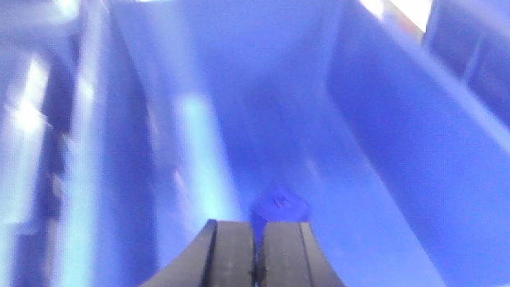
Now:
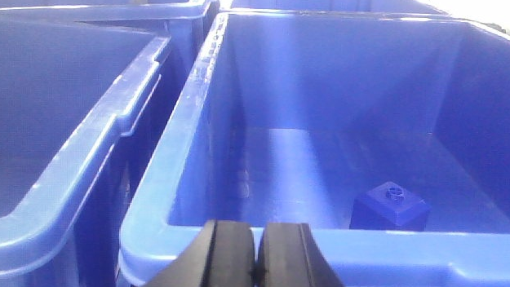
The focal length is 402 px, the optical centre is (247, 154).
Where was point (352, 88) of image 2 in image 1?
[248, 59]
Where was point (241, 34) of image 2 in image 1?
[127, 22]
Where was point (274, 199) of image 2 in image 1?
[186, 193]
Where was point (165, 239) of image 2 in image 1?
out of view
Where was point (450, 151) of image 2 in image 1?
[338, 109]
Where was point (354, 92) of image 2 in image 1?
[250, 62]
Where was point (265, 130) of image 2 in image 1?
[170, 108]
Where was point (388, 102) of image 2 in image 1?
[282, 67]
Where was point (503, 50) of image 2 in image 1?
[375, 27]
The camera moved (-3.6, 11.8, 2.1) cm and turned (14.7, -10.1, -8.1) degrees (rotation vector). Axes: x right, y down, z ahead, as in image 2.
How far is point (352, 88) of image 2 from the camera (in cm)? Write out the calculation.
Match in image 1: (248, 59)
Lens distortion: small
Without the rotation = (248, 59) rotated by (-14.7, 10.1, 8.1) degrees = (325, 169)
Shift in y = 169 - 88 = 81 px
Pixels from centre = 169 - 154 = 15 px
Depth = (focal length × move down - pixels from centre × move ahead) / shift = (402 × 11.8 - 15 × 2.1) / 81 = (4743.6 - 31.5) / 81 = 4712.1 / 81 = 58.2 cm
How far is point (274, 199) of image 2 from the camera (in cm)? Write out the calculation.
Match in image 1: (186, 193)
Lens distortion: small
Without the rotation = (186, 193) rotated by (-14.7, 10.1, 8.1) degrees = (243, 296)
Shift in y = 296 - 199 = 97 px
Pixels from centre = 296 - 154 = 142 px
Depth = (focal length × move down - pixels from centre × move ahead) / shift = (402 × 11.8 - 142 × 2.1) / 97 = (4743.6 - 298.2) / 97 = 4445.4 / 97 = 45.8 cm
